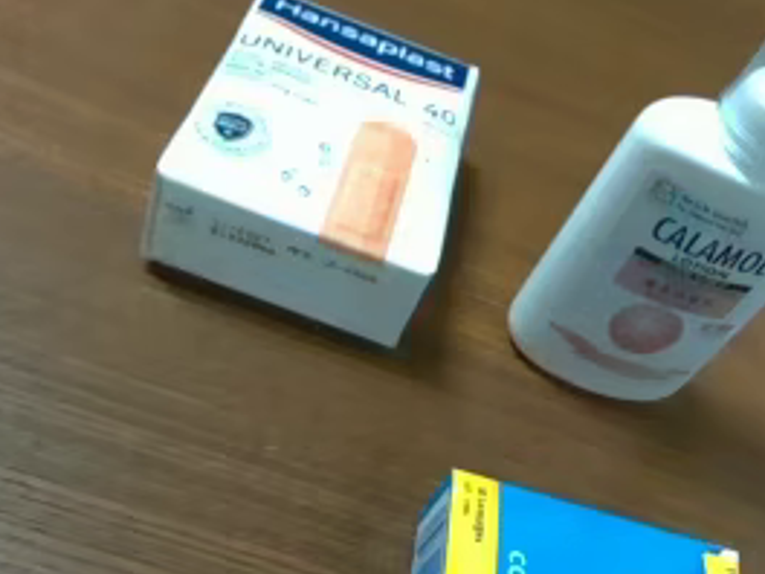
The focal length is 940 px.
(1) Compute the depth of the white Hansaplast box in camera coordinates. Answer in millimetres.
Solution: Around 263 mm
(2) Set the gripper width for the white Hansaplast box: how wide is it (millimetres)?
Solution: Around 79 mm
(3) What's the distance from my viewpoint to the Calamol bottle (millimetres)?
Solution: Around 238 mm
